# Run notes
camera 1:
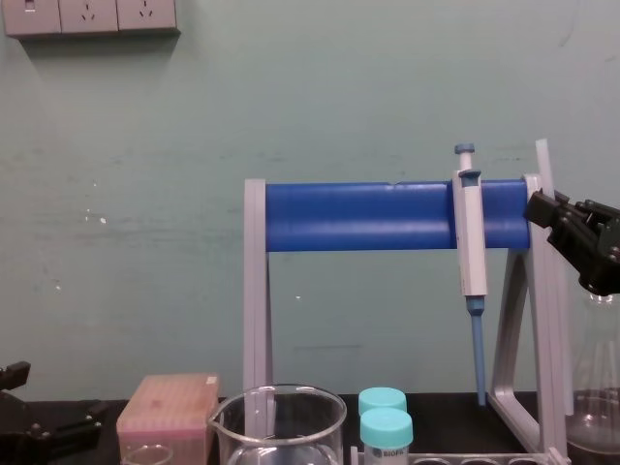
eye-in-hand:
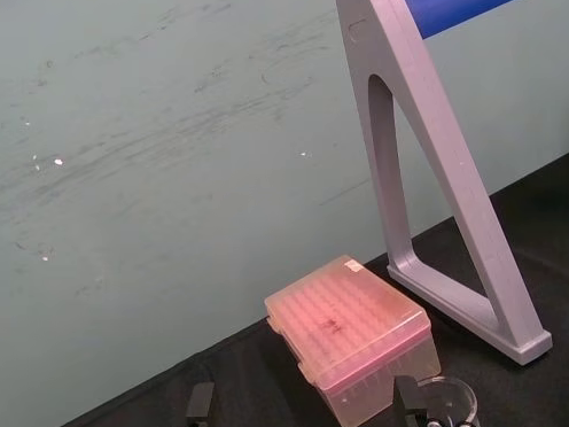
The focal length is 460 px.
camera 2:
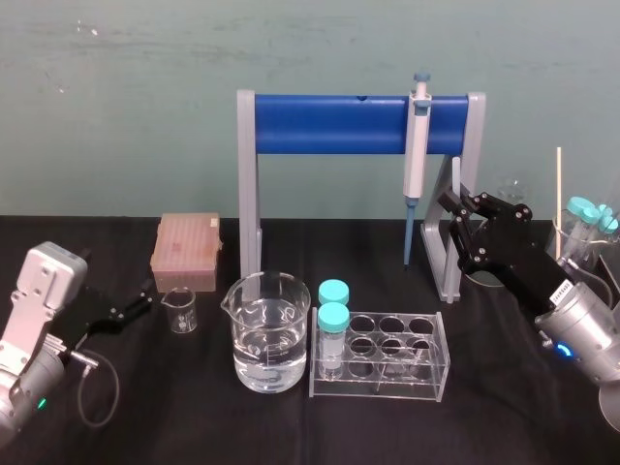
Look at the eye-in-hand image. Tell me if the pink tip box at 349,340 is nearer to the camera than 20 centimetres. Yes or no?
no
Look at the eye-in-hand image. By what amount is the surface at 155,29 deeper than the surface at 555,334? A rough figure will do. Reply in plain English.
From the viewpoint, the surface at 155,29 is farther than the surface at 555,334 by approximately 34 centimetres.
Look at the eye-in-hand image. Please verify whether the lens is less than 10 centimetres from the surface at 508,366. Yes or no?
no
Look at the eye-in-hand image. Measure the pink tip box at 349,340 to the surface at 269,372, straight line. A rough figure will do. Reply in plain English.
Between the pink tip box at 349,340 and the surface at 269,372, the distance is 11 centimetres.
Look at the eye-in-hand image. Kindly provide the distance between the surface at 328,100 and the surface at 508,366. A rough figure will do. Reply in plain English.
As the crow flies, the surface at 328,100 to the surface at 508,366 is 51 centimetres.
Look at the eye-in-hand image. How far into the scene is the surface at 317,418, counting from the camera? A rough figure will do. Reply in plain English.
The distance from the camera to the surface at 317,418 comes out to 29 centimetres.
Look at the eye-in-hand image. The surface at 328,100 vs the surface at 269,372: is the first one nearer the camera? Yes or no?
no
